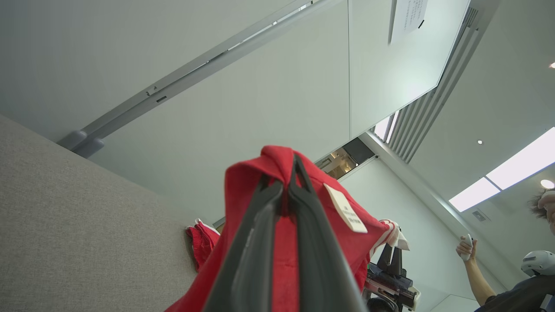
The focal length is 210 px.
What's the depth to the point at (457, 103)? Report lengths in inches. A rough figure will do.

89 inches

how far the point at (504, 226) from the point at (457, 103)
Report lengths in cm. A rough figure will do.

178 centimetres

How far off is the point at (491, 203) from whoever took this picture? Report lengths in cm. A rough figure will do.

258 centimetres

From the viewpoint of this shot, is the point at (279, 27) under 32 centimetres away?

No

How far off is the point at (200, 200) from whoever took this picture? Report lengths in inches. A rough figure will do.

43 inches

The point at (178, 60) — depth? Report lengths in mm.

592 millimetres

